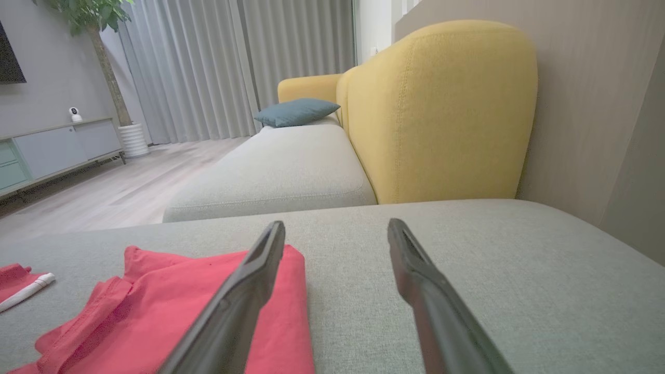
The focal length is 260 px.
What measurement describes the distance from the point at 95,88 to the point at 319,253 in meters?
3.809

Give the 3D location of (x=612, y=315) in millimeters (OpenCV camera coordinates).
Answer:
(249, 96, 214)

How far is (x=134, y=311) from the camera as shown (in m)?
0.218

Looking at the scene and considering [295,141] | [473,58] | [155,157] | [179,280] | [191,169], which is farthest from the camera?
[155,157]

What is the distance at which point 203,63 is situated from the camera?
330.5 cm

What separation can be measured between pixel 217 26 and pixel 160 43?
77.4cm

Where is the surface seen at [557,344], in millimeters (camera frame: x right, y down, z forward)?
(179, 109, 196)

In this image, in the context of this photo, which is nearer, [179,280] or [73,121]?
[179,280]

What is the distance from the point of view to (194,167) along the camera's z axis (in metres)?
2.336

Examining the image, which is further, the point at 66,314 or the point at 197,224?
the point at 197,224

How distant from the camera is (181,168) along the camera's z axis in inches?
91.95

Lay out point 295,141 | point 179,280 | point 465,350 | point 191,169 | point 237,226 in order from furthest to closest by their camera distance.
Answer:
point 191,169, point 295,141, point 237,226, point 179,280, point 465,350

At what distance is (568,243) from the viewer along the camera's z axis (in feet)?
1.042

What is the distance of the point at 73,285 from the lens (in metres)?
0.302

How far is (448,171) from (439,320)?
53.6 cm

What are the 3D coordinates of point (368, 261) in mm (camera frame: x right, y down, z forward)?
(42, 62, 298)

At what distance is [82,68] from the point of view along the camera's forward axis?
8.417 ft

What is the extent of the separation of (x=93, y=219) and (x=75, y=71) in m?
2.206

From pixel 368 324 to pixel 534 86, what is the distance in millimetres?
555

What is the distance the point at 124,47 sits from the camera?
312.1cm

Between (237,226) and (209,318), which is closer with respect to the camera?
(209,318)

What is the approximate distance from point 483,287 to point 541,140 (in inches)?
17.80

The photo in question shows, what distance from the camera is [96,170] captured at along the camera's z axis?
2.600 m
